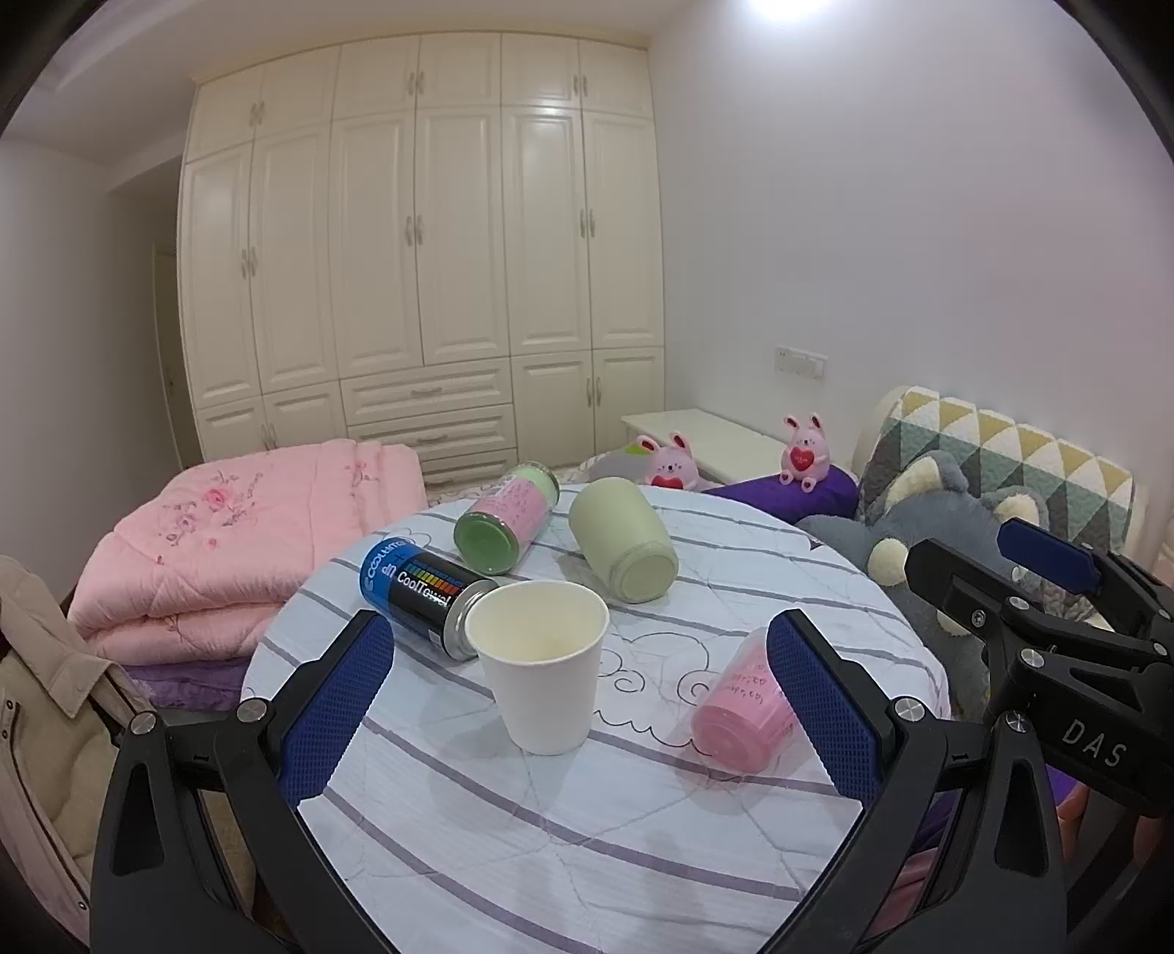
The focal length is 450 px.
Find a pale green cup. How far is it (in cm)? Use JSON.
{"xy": [624, 547], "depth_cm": 35.4}
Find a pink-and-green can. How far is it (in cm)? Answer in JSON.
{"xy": [505, 516], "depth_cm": 39.8}
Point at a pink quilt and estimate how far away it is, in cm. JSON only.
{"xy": [241, 528], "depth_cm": 81.5}
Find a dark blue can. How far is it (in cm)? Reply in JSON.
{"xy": [422, 594], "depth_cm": 29.9}
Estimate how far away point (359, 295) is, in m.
1.683
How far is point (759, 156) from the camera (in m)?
1.246
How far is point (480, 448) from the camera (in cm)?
209.2
